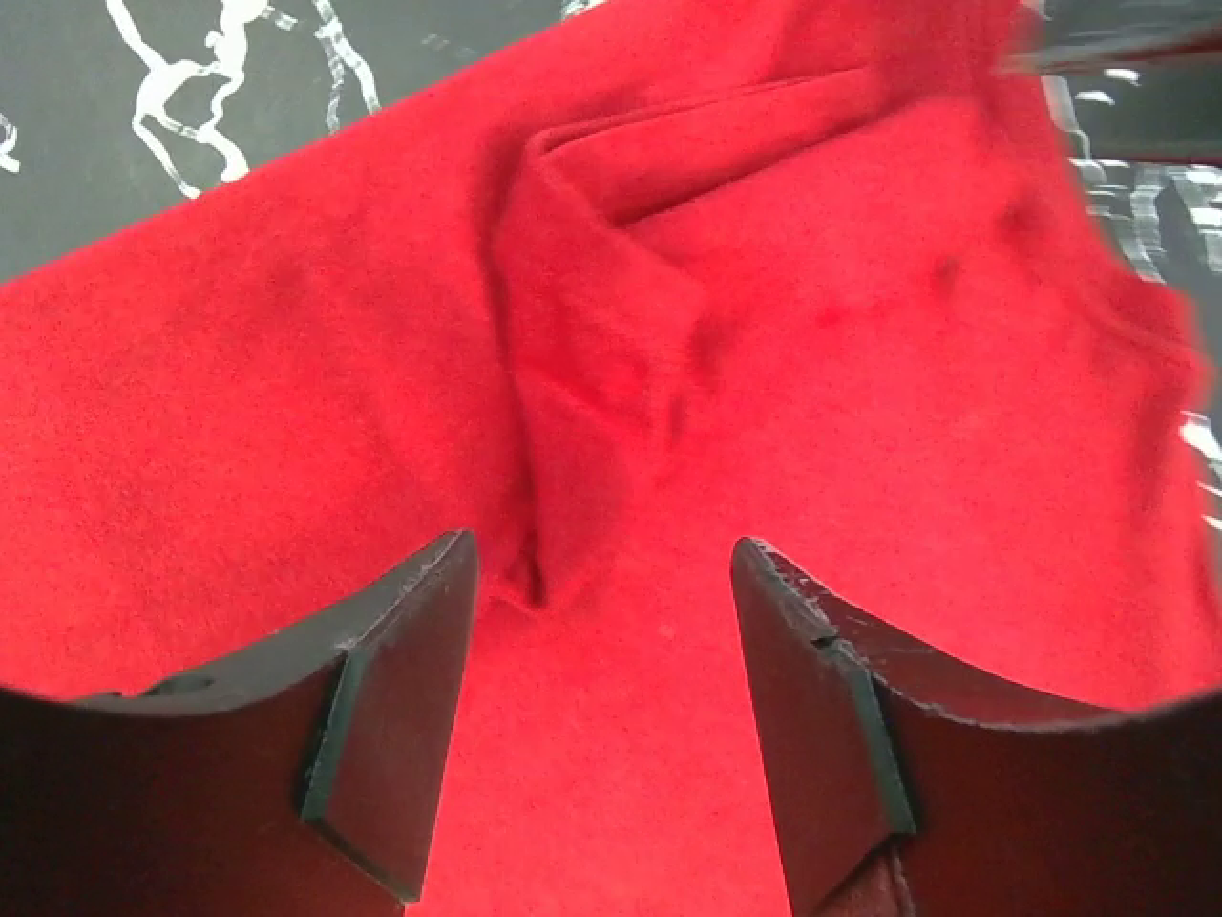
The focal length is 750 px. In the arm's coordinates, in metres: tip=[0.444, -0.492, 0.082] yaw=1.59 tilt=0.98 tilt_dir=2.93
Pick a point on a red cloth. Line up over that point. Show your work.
Red cloth: pixel (468, 276)
Spot straight below the gripper: (543, 551)
Offset right in the image ≈ -0.022 m
Offset up in the image ≈ 0.071 m
Image right, in the arm's axes = (cos(yaw), sin(yaw)) = (cos(1.59), sin(1.59)) = (-0.019, 1.000)
Image up, in the arm's axes = (-sin(yaw), cos(yaw)) = (-1.000, -0.019)
Move = offset right × image right + offset up × image up = -0.022 × (-0.019, 1.000) + 0.071 × (-1.000, -0.019) = (-0.071, -0.023) m
Goal = tip + move = (0.444, -0.492) + (-0.071, -0.023) = (0.373, -0.515) m
Length of the move = √((-0.071)² + (-0.023)²) = 0.075 m
Already lined up (within 0.02 m)? 0.075 ≥ 0.02, so no
